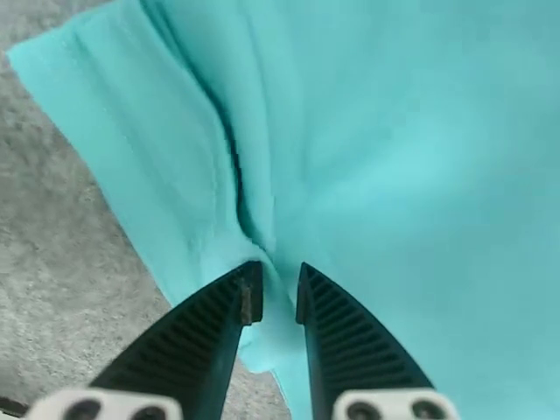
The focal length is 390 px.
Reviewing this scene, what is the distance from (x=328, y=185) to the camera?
131 millimetres

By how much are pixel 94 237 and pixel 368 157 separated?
10.7 cm

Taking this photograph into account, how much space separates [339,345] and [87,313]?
0.132 metres

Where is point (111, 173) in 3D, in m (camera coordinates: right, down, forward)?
(-0.057, -0.012, 0.128)

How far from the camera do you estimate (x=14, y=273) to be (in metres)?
0.167

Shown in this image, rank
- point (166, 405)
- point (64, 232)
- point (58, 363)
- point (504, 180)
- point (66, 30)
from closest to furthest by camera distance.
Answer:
1. point (166, 405)
2. point (66, 30)
3. point (504, 180)
4. point (64, 232)
5. point (58, 363)

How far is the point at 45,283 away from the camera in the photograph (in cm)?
16.9

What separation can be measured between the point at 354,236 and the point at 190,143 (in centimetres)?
6.5

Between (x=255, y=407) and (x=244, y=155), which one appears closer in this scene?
(x=244, y=155)

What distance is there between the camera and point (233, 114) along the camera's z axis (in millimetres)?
116

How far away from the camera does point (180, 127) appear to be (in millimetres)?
118

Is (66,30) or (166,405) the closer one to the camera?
(166,405)

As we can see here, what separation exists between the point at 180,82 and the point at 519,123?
10.1cm

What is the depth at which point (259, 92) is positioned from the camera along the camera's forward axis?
4.42 inches

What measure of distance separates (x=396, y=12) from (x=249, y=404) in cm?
18.7

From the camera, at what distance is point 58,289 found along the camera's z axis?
0.170 meters

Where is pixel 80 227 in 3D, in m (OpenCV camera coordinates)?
(-0.078, 0.006, 0.150)

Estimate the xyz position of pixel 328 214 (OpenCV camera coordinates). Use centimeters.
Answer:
(1.4, 0.1, 13.8)

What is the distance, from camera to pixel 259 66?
0.109m

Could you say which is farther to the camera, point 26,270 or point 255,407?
point 255,407

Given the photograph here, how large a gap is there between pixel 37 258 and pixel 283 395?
0.415 feet

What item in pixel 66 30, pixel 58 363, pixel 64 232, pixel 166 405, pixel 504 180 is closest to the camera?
pixel 166 405

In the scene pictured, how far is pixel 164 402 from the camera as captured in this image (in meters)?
0.072
